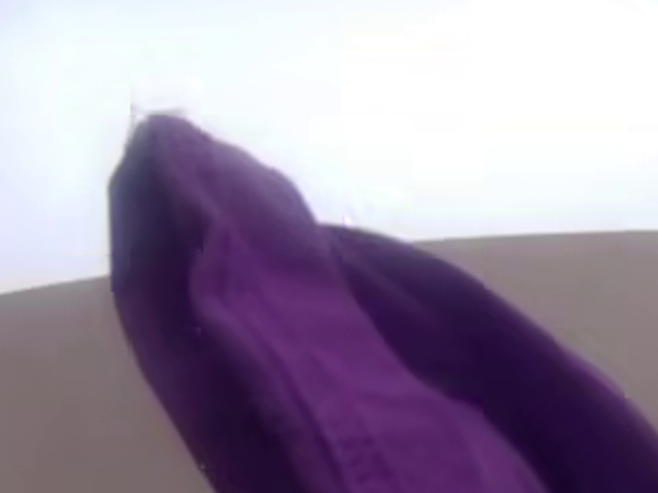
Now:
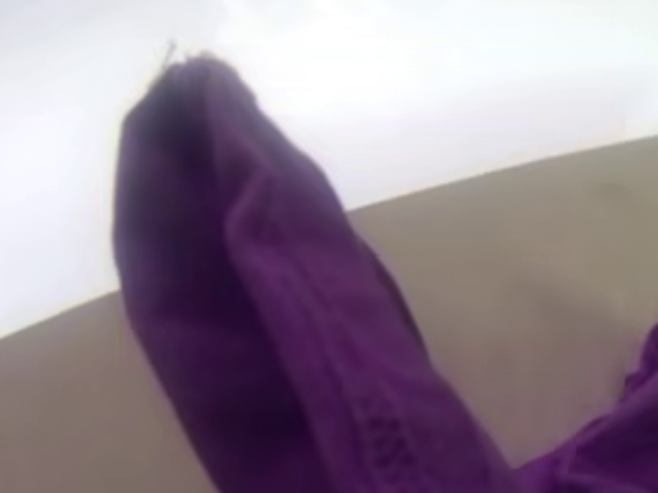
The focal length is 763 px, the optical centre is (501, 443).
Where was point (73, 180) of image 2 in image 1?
[523, 130]
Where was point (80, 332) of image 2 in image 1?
[568, 267]
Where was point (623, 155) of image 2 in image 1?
out of view
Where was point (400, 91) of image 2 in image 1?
out of view
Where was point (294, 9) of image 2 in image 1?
out of view
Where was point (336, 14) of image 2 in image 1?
out of view
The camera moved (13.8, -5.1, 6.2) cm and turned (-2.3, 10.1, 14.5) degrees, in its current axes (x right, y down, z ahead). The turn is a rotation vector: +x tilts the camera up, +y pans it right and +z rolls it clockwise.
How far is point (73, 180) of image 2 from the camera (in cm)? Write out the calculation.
In image 1: (523, 130)
Lens distortion: too large to triangulate
Estimated depth ≈ 39.0 cm
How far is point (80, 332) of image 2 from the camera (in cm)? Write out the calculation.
In image 1: (568, 267)
Lens distortion: too large to triangulate
Estimated depth ≈ 31.4 cm
